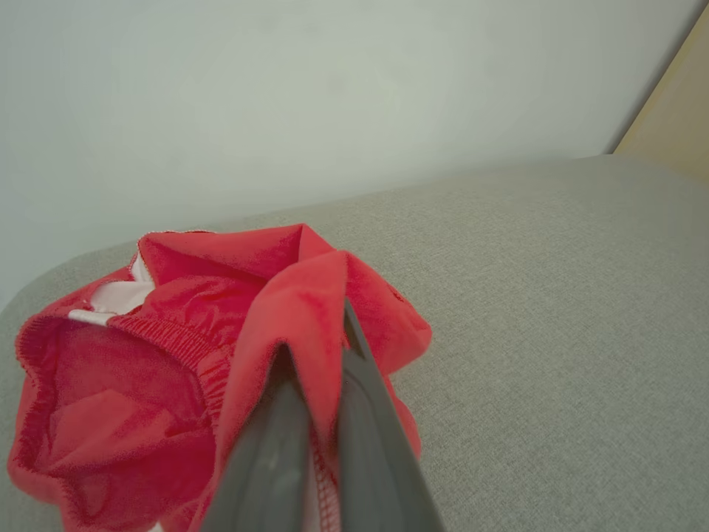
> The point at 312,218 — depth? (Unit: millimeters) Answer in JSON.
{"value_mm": 284}
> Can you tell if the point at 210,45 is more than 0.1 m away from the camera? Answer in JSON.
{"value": true}
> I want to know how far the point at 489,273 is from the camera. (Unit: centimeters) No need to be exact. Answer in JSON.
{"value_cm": 25}
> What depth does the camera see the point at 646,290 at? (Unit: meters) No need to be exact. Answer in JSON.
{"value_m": 0.26}
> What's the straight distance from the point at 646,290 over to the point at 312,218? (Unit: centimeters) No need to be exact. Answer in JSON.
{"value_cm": 25}
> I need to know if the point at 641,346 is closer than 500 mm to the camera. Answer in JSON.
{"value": true}
